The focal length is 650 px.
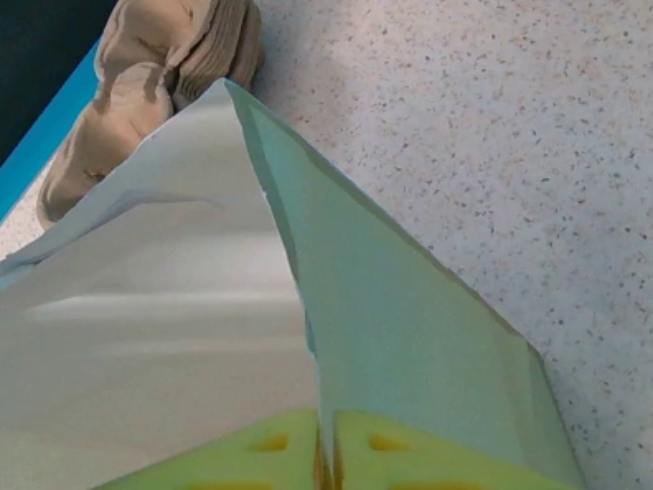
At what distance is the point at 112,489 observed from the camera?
2.69 inches

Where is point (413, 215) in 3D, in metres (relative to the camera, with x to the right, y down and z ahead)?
(0.053, -0.018, 0.395)

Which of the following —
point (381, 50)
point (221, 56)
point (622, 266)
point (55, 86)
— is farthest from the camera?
point (55, 86)

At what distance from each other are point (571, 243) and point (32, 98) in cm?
53.0

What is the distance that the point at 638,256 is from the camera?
327mm

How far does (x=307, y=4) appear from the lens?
50.0 centimetres

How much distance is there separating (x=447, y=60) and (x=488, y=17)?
1.53 inches

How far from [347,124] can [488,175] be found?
110 millimetres

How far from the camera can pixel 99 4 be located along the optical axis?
2.039 ft

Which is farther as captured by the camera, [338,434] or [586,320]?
[586,320]

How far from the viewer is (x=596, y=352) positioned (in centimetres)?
32.3

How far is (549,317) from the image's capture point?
338mm

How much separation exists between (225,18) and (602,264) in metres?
0.28

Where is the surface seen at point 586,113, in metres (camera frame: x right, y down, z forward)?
(0.148, -0.075, 0.364)

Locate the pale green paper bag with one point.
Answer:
(406, 310)

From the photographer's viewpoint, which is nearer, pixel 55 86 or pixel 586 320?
pixel 586 320

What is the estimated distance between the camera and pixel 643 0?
1.209 feet

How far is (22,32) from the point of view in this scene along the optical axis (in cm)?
58.7
